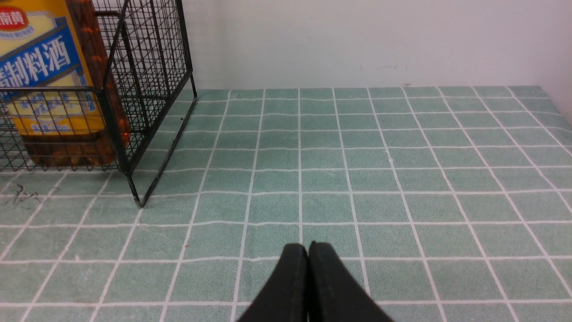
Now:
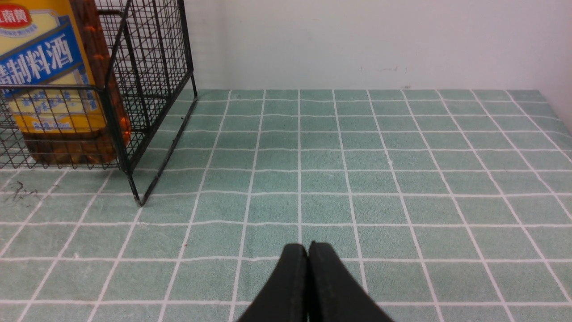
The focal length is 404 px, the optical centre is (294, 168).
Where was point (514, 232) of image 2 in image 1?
[516, 229]
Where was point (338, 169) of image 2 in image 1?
[339, 167]
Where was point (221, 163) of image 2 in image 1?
[221, 163]
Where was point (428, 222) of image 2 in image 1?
[429, 220]
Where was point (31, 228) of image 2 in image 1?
[32, 231]
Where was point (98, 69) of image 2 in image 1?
[97, 71]
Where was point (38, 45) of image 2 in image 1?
[35, 47]
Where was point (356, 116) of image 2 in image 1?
[357, 115]
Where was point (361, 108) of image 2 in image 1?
[361, 106]
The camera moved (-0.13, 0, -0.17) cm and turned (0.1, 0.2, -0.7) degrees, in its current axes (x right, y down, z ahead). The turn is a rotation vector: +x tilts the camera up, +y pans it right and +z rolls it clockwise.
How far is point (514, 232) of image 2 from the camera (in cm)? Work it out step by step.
Same point in image 1: (516, 229)
Lens distortion: small
With the camera's turn undone = (516, 229) rotated by (-0.1, -0.2, 0.7) degrees = (513, 232)
Disparity in x = 513 - 514 = -1 px, too small to triangulate
Estimated depth ≈ 34.6 cm
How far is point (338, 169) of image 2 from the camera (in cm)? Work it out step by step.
Same point in image 1: (339, 167)
Lens distortion: small
With the camera's turn undone = (339, 167) rotated by (-0.1, -0.2, 0.7) degrees = (338, 168)
Disparity in y = 168 - 169 = -1 px, too small to triangulate
Estimated depth ≈ 43.0 cm
